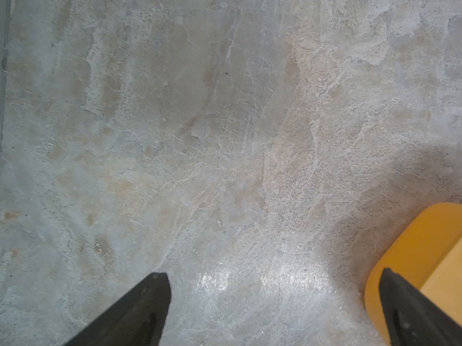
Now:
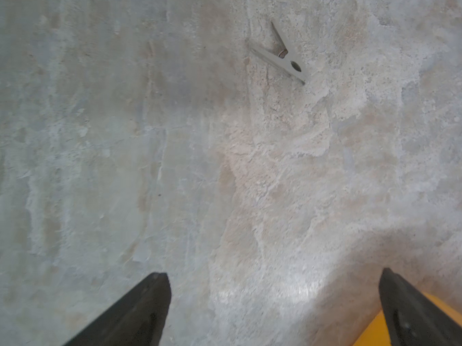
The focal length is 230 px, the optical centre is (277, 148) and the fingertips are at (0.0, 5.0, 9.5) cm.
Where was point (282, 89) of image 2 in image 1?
out of view
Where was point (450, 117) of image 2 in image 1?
out of view
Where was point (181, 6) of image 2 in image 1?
out of view
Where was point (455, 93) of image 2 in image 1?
out of view
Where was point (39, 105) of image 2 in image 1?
out of view
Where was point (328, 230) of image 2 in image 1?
[376, 136]
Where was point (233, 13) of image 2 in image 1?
out of view
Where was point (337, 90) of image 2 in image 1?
[396, 8]
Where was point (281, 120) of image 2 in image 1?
[346, 25]
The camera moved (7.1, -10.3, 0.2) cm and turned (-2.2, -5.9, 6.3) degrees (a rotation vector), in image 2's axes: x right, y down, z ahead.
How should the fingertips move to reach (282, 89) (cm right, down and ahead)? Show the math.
Same point in image 1: out of view, so can't triangulate
Depth ≈ 20.4 cm
Right of the camera ≈ 0.5 cm
Down from the camera ≈ -4.9 cm
From the fingertips = (right, down, depth) - fingertips = (0.5, -4.9, 20.4) - (0.0, 5.0, 9.5) = (0.5, -9.9, 10.9) cm
Between the fingers? no
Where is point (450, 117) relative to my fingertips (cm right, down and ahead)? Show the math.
Same point in image 1: out of view, so can't triangulate
Depth ≈ 21.8 cm
Right of the camera ≈ 16.5 cm
Down from the camera ≈ -2.7 cm
From the fingertips = (right, down, depth) - fingertips = (16.5, -2.7, 21.8) - (0.0, 5.0, 9.5) = (16.5, -7.7, 12.3) cm
Between the fingers? no
